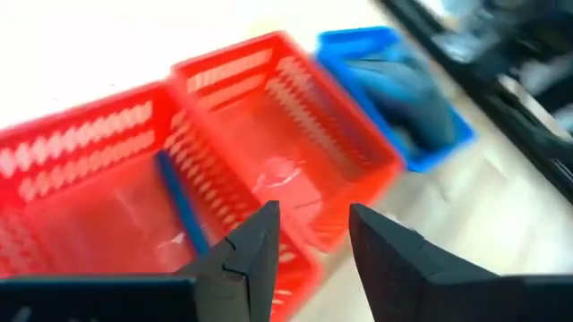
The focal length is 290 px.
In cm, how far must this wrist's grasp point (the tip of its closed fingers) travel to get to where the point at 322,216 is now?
12.2

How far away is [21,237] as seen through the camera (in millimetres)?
154

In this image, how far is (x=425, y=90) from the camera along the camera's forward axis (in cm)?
23.2

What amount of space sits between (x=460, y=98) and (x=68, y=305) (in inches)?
19.43

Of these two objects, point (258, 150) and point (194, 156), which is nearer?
point (194, 156)

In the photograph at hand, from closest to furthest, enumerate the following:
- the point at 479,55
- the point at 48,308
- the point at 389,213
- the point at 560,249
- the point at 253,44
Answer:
1. the point at 48,308
2. the point at 253,44
3. the point at 389,213
4. the point at 560,249
5. the point at 479,55

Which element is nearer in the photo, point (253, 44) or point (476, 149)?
point (253, 44)

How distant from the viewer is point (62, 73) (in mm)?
212

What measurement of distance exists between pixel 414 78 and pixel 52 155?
0.819 feet

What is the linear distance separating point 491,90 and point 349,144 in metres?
0.321

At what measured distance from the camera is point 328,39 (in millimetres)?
271

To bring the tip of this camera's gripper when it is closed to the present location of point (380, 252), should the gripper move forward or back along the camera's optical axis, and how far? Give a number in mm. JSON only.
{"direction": "back", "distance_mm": 31}

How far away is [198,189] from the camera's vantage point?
20.4 cm

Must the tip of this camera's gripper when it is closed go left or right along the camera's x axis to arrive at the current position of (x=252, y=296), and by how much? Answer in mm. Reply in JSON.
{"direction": "left", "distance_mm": 18}

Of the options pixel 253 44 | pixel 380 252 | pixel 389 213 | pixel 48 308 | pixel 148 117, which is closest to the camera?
pixel 48 308

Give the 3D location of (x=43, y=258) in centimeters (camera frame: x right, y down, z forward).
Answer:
(-13.5, 5.2, 15.8)

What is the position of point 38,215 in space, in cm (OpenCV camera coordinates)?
(-14.5, 3.0, 16.6)

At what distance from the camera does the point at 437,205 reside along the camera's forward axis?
0.305 metres

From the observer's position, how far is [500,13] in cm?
38.1

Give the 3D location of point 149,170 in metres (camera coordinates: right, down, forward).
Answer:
(-0.098, 0.005, 0.203)

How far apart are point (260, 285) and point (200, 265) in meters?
0.017

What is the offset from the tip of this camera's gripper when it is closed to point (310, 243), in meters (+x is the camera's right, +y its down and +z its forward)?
(0.002, 0.026, 0.054)

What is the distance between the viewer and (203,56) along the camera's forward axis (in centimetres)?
19.8

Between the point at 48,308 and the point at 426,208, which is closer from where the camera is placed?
the point at 48,308

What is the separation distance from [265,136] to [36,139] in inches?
6.10

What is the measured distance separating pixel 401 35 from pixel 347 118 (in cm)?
28.2

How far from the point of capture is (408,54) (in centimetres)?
27.1
